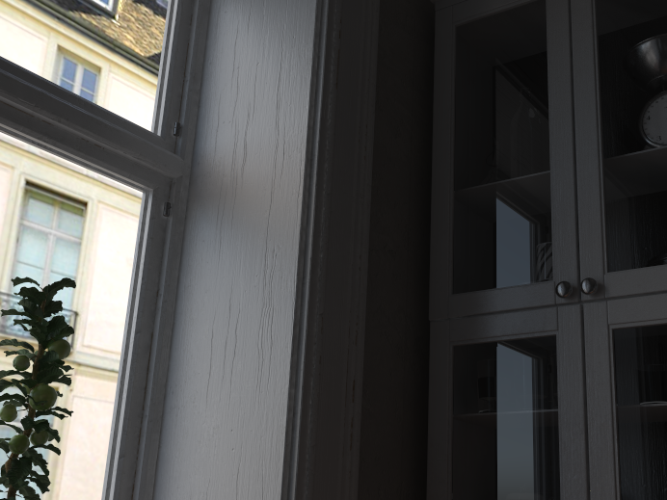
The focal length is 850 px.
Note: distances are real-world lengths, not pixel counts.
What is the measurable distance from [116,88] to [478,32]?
4.93 m

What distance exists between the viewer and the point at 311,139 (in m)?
1.94

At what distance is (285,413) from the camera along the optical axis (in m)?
1.74

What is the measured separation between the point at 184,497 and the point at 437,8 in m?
1.46

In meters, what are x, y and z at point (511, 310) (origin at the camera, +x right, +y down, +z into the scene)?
(0.42, 0.14, 1.99)

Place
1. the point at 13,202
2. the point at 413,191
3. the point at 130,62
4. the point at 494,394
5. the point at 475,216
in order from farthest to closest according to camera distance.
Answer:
1. the point at 130,62
2. the point at 13,202
3. the point at 413,191
4. the point at 475,216
5. the point at 494,394

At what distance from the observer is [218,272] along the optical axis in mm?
1981

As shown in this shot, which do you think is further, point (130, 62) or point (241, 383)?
point (130, 62)

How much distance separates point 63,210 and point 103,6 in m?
1.71

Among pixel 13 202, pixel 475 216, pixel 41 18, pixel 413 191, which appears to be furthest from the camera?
pixel 41 18

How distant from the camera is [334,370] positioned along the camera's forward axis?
6.03 ft

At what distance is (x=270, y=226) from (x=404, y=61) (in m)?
0.71

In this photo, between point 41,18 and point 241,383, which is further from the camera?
point 41,18

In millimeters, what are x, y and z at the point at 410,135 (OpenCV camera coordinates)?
(208, -310, 2304)

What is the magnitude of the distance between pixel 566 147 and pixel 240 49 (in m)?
0.84

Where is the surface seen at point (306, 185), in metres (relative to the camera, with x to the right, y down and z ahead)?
(-0.06, -0.14, 1.90)

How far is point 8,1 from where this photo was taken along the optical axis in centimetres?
609

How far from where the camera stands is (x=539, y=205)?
2029 mm

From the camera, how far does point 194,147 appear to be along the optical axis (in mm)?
2165

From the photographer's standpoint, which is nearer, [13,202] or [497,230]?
[497,230]

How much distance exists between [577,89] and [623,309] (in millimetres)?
571

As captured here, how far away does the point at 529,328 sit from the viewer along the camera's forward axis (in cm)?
194

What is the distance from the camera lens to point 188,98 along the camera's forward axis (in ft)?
7.17
